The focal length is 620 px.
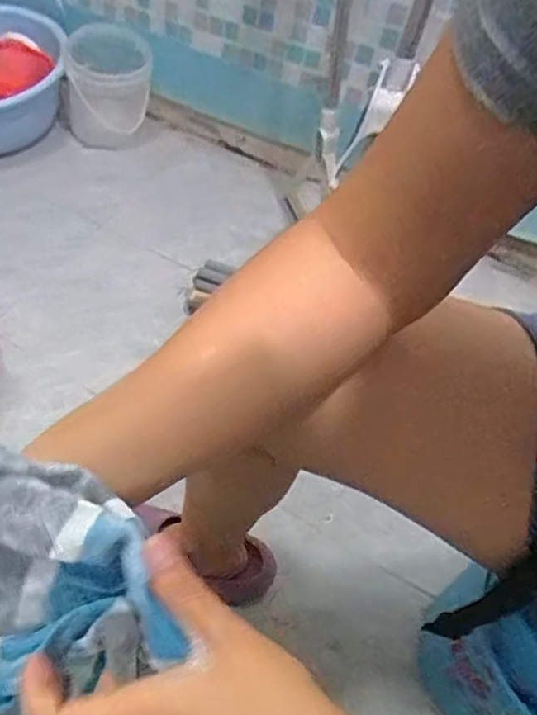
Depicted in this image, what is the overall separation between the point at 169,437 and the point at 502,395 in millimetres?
280

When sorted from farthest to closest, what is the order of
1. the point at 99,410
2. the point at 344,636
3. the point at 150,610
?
1. the point at 344,636
2. the point at 99,410
3. the point at 150,610

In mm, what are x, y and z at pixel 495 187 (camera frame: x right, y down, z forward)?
(94, -67, 325)

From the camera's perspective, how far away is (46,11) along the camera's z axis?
1311mm

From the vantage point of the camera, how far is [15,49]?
1306 millimetres

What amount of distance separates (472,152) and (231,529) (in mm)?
536

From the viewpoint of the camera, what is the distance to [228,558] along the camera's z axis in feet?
2.42

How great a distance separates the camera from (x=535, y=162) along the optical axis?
12.56 inches

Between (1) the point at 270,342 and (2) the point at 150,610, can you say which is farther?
(1) the point at 270,342

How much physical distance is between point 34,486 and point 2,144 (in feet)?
3.66

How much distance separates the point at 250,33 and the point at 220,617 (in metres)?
1.11

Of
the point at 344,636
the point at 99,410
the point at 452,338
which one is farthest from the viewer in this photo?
the point at 344,636

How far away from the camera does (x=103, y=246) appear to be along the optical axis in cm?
113.5

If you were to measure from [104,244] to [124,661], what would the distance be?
3.237 feet

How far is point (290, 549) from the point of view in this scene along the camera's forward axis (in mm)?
808

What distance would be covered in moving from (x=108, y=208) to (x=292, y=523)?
0.70m

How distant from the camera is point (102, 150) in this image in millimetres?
1301

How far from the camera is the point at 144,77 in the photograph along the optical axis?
4.045ft

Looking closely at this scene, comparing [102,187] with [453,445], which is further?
[102,187]

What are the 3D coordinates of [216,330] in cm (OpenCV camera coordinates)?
(-3.0, -1.0, 33.3)

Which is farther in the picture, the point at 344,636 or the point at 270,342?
the point at 344,636

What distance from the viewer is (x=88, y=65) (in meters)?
1.20

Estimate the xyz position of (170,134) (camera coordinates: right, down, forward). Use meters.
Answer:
(-0.209, -0.412, 1.334)
